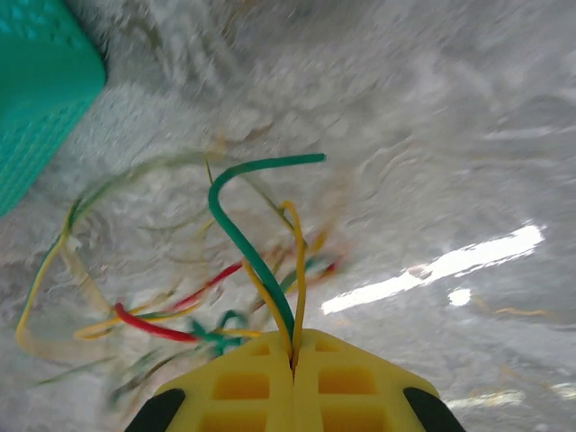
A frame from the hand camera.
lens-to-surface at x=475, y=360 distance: 7 inches
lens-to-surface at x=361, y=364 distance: 3 inches
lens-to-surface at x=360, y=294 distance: 8 inches
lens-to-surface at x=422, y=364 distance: 8 inches
